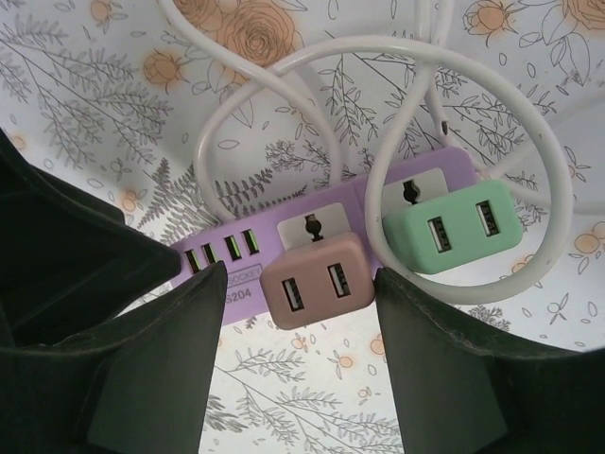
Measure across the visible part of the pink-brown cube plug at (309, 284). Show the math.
True span ≈ 4.0 cm
Opposite edges: (266, 299), (369, 264)
Apparent span = sqrt((369 - 266)^2 + (299 - 264)^2) = 109 px
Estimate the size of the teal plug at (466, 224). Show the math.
True span ≈ 4.4 cm
Opposite edges: (392, 250), (513, 209)
Apparent span = sqrt((513 - 392)^2 + (250 - 209)^2) = 128 px
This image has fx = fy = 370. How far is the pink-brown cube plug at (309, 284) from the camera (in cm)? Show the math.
Depth = focal length * true span / apparent span = 370 * 4.0 / 109 = 13.6 cm
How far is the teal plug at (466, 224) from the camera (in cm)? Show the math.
Depth = focal length * true span / apparent span = 370 * 4.4 / 128 = 12.7 cm
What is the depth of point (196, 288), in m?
0.113
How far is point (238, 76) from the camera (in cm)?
20.6
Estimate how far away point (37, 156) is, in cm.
23.3
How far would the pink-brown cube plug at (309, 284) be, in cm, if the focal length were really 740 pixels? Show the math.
Depth = focal length * true span / apparent span = 740 * 4.0 / 109 = 27.2 cm
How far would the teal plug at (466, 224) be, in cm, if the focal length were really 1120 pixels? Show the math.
Depth = focal length * true span / apparent span = 1120 * 4.4 / 128 = 38.5 cm
